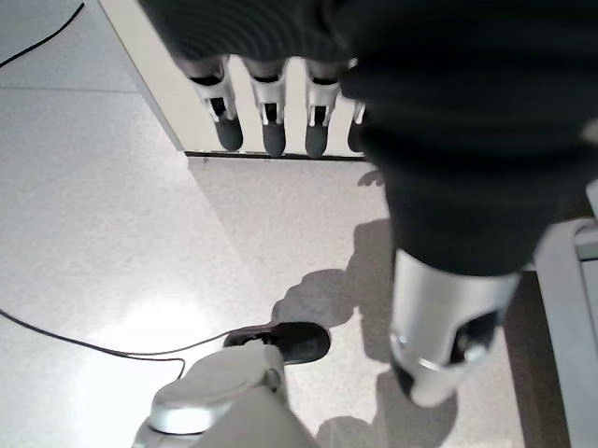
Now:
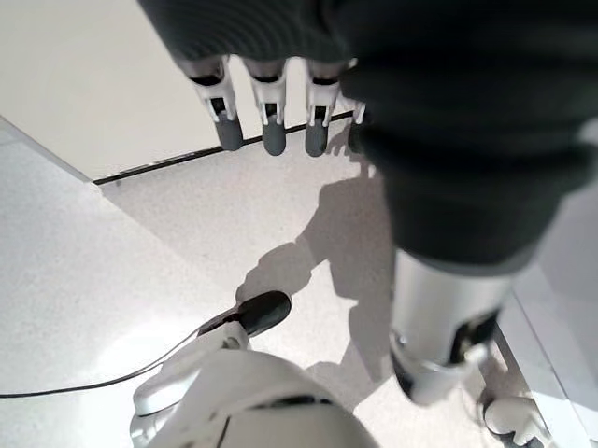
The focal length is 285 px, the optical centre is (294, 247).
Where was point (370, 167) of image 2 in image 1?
hidden
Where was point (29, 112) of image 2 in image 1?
[153, 67]
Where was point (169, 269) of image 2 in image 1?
[222, 260]
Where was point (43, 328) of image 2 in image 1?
[89, 274]
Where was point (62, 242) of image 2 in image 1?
[136, 199]
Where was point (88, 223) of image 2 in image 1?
[165, 189]
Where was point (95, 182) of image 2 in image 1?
[186, 153]
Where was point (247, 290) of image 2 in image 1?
[285, 310]
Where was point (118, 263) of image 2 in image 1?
[177, 237]
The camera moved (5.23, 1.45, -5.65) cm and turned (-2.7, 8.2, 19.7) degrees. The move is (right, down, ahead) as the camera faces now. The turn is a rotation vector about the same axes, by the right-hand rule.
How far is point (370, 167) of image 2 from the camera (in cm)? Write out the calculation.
In image 1: hidden, so can't triangulate
Depth ≈ 69.1 cm
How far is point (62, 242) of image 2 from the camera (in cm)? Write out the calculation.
In image 1: (136, 199)
Lens distortion: small
Corrected for the turn = (136, 199) rotated by (2.7, -8.2, -19.7) degrees = (67, 249)
Disparity in y = 249 − 242 = 7 px, too small to triangulate
Depth ≈ 59.6 cm
